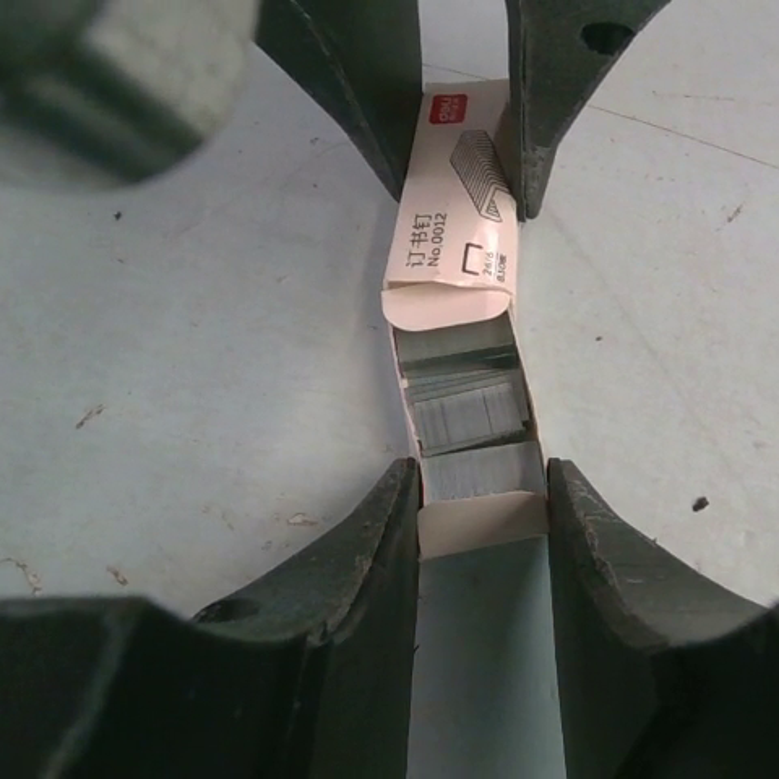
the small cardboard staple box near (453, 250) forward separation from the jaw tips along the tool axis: 3.6cm
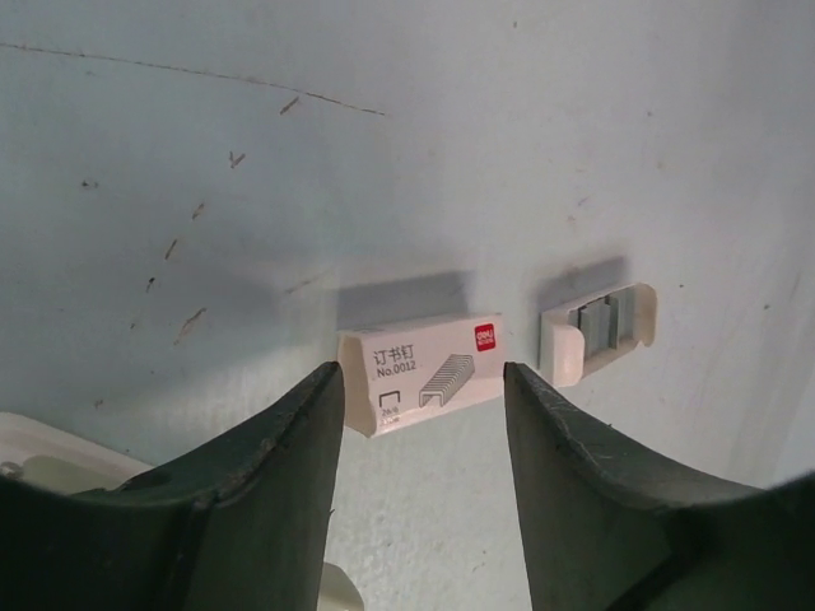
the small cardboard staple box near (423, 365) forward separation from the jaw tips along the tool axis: 1.0cm
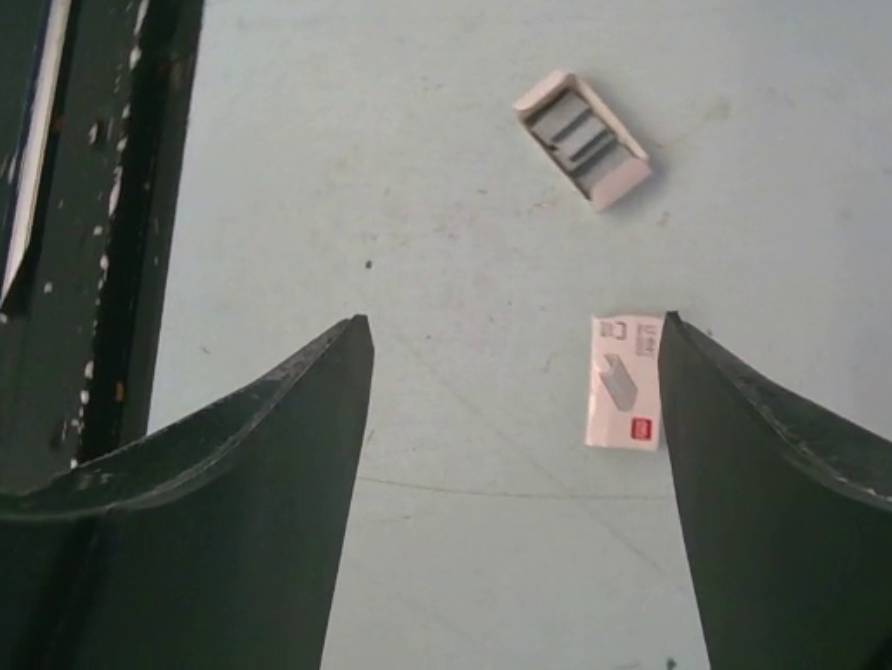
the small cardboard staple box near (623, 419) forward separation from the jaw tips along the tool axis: 5.8cm
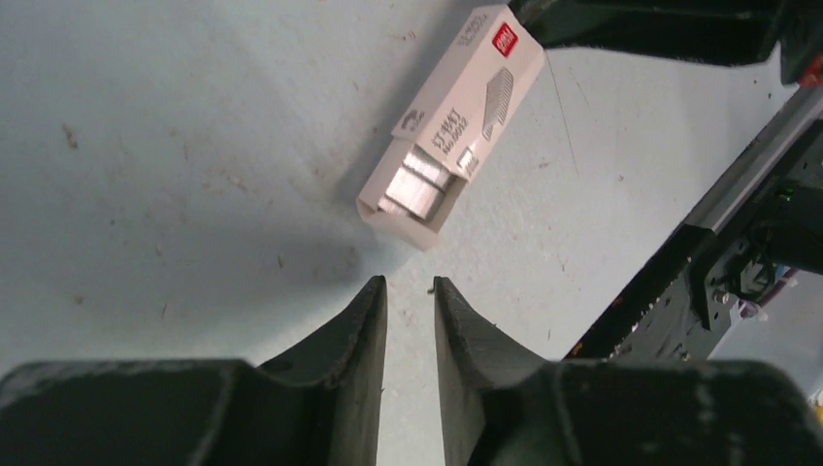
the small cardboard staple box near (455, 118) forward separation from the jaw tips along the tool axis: 3.5cm
